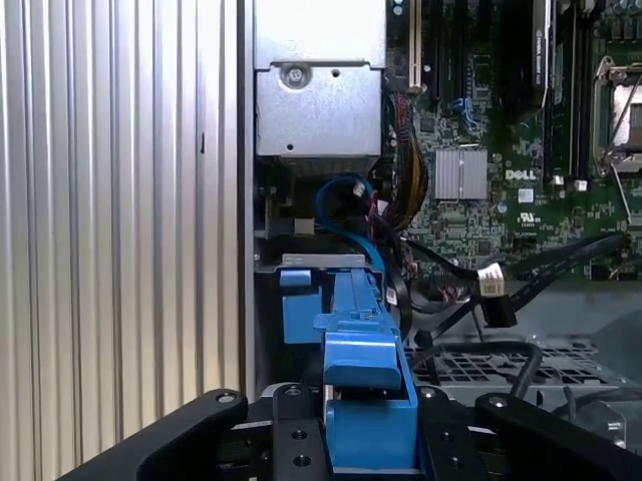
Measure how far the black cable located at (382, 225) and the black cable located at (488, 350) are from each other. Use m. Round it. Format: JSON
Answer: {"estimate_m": 0.17}
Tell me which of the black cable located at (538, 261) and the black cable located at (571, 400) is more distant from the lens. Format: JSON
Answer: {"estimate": "black cable located at (538, 261)"}
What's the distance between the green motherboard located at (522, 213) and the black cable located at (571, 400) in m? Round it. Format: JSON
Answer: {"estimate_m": 0.16}
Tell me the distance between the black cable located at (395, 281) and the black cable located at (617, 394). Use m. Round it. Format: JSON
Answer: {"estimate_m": 0.15}
